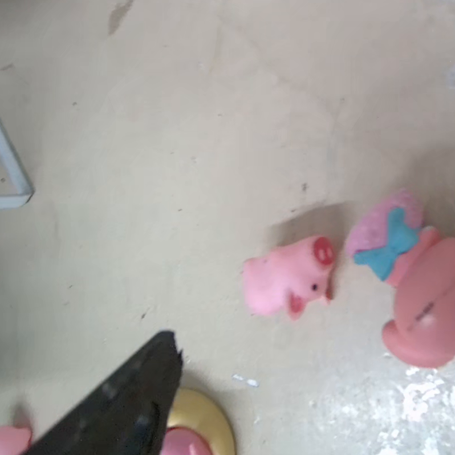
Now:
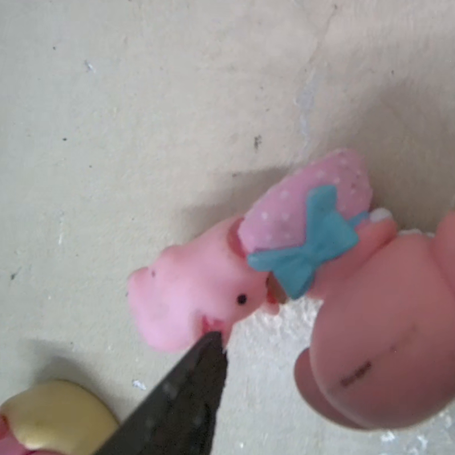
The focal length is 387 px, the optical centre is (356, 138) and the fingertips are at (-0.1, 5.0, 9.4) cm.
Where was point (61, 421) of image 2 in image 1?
[187, 408]
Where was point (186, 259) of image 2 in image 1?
[286, 255]
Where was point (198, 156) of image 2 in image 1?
[268, 203]
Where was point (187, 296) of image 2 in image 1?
[284, 277]
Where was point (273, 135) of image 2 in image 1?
[314, 181]
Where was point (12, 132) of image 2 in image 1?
[143, 212]
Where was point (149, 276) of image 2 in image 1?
[261, 263]
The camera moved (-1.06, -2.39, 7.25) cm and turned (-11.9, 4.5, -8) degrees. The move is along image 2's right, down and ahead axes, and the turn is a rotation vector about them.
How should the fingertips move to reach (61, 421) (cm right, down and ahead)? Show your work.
In image 1: (187, 408)
Lens distortion: small
Corrected for the turn = (187, 408) rotated by (11.9, -4.5, 8) degrees = (141, 285)
Disparity in y = 285 − 421 = -136 px
Pixels from centre = 285 − 138 = 147 px
Depth = (focal length × move down − pixels from centre × move ahead) / disparity = (387 × (-2.39) − 147 × 7.25) / (-136) = (-924.93 − 1065.75) / (-136) = -1990.68 / (-136) = 14.6 cm
Right of the camera ≈ -11.2 cm
Down from the camera ≈ 10.0 cm
Offset = (right, down, depth) − fingertips = (-11.2, 10.0, 14.6) − (-0.1, 5.0, 9.4) = (-11.1, 5.0, 5.2) cm
Would closing now pinch that exact spot? no
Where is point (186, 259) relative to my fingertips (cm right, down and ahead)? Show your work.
In image 1: (286, 255)
Lens distortion: small
Corrected for the turn = (286, 255) rotated by (11.9, -4.5, 8) degrees = (247, 160)
Disparity in y = 160 − 259 = -99 px
Pixels from centre = 160 − 138 = 22 px
Depth = (focal length × move down − pixels from centre × move ahead) / disparity = (387 × (-2.39) − 22 × 7.25) / (-99) = (-924.93 − 159.5) / (-99) = -1084.43 / (-99) = 11.0 cm
Right of the camera ≈ -4.8 cm
Down from the camera ≈ 3.2 cm
Offset = (right, down, depth) − fingertips = (-4.8, 3.2, 11.0) − (-0.1, 5.0, 9.4) = (-4.7, -1.8, 1.6) cm
Would closing now pinch that exact spot? no
